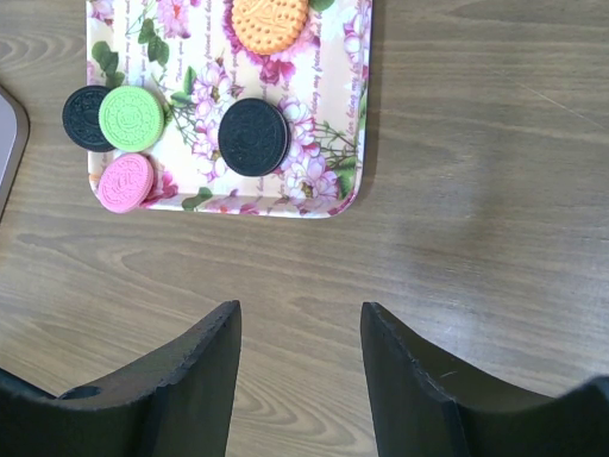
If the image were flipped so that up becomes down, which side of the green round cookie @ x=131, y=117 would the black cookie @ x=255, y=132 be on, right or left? right
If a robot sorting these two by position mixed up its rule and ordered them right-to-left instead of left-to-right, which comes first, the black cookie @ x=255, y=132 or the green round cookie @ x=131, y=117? the black cookie
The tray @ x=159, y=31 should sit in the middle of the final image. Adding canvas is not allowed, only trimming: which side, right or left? right
